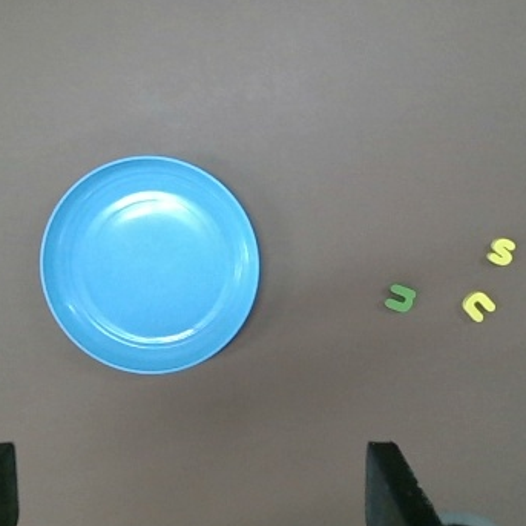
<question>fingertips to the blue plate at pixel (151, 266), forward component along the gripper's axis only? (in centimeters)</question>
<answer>about 39.0 centimeters</answer>
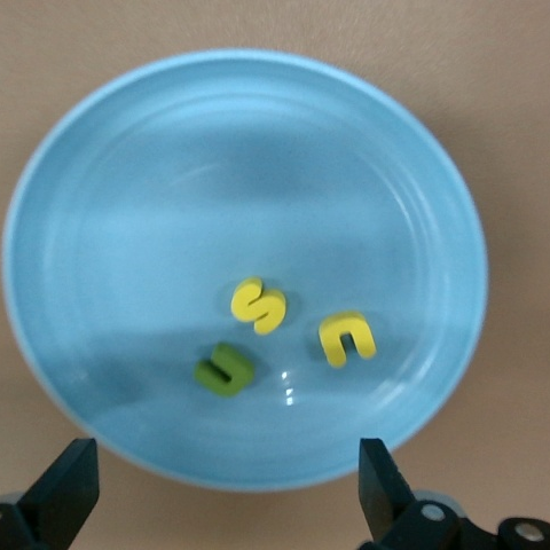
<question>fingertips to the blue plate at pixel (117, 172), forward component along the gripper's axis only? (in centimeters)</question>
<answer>about 2.6 centimeters</answer>
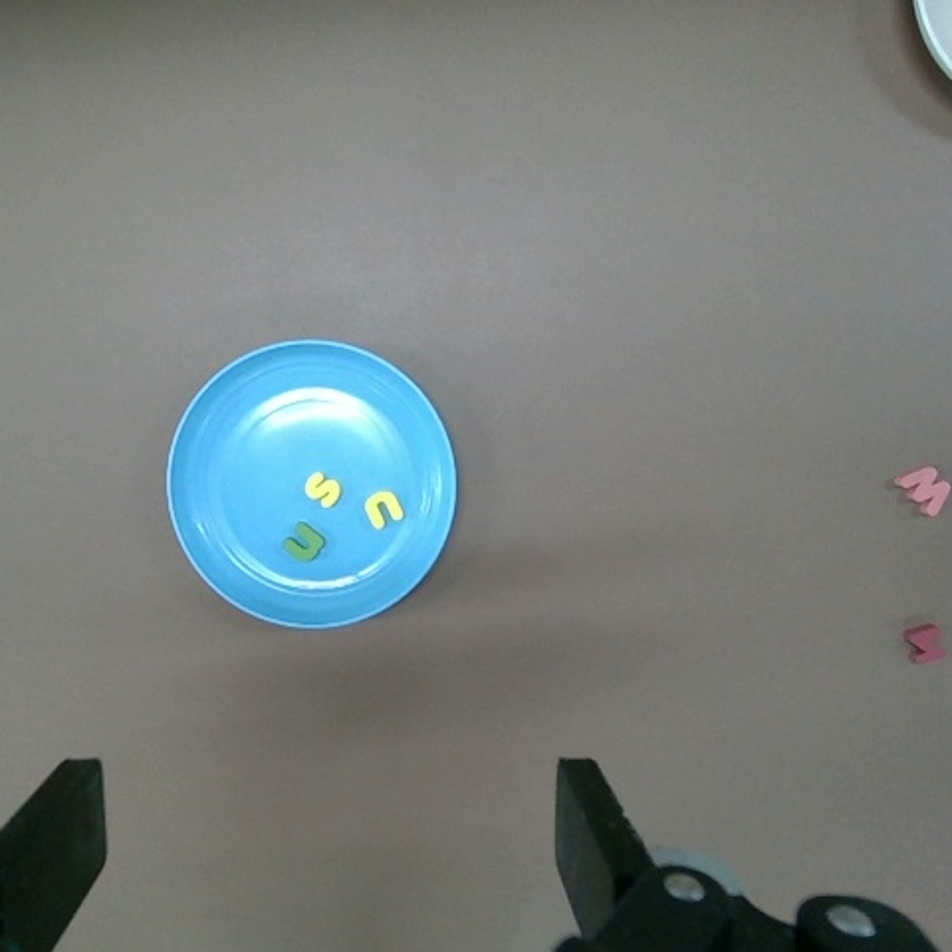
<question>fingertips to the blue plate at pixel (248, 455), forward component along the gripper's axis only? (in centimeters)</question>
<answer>about 38.5 centimeters</answer>
